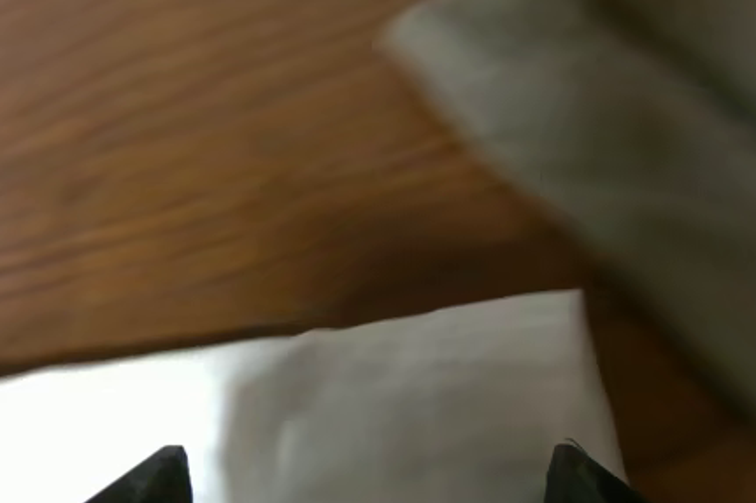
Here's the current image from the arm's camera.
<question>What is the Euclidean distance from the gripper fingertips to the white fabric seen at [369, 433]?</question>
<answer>15 millimetres away.</answer>
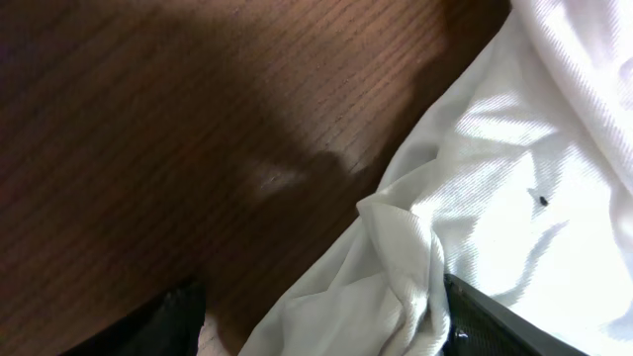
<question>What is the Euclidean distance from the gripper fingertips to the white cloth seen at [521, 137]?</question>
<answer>85 millimetres away.</answer>
